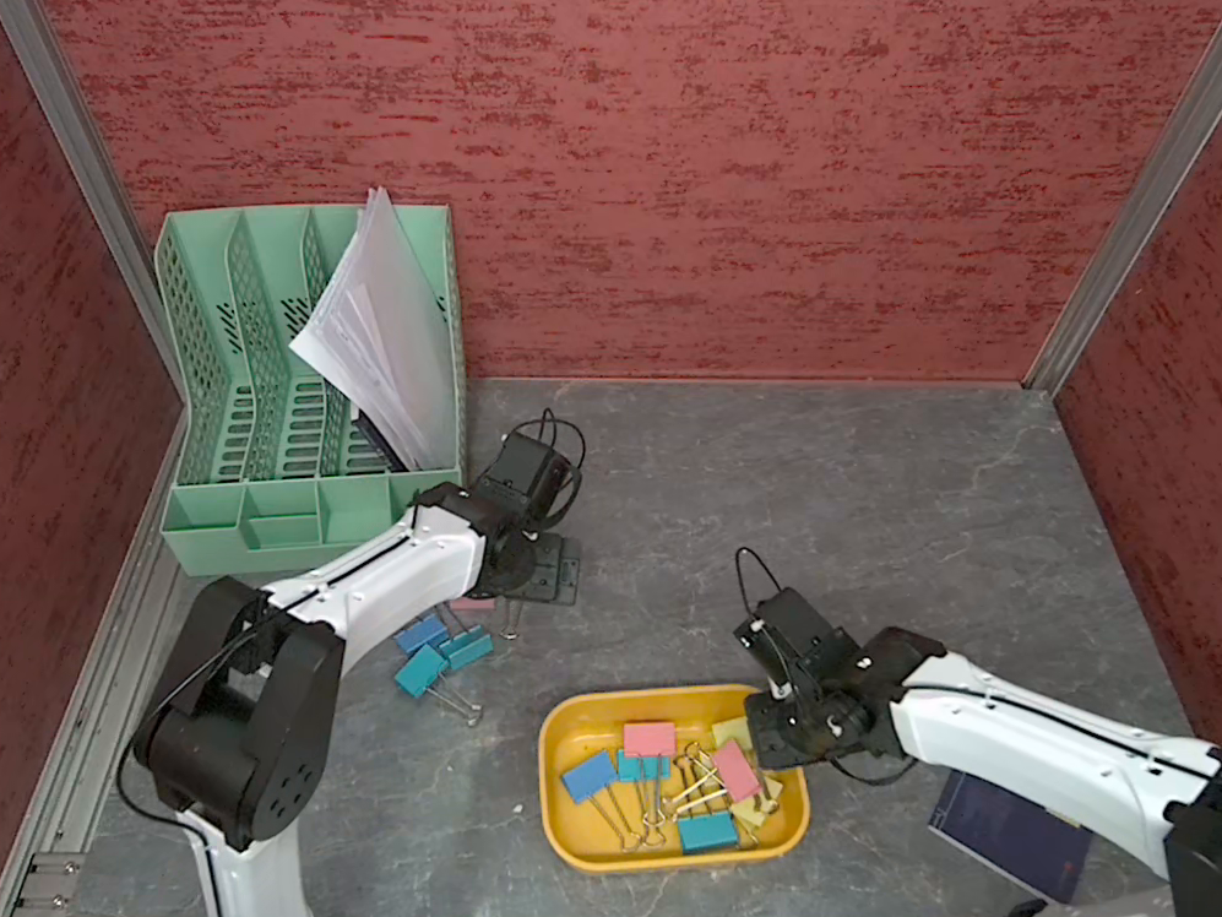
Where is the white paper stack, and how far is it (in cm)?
(383, 320), 95.0 cm
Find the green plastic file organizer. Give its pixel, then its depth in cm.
(273, 449), 113.4 cm
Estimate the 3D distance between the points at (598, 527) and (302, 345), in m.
0.41
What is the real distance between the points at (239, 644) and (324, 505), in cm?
50.1
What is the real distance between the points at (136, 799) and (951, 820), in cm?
79.6
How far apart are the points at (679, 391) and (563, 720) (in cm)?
53.2
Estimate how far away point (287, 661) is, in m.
0.49
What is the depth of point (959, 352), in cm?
123.0
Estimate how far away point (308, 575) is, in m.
0.56
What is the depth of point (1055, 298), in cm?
116.1
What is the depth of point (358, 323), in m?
0.93
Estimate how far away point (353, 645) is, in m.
0.54
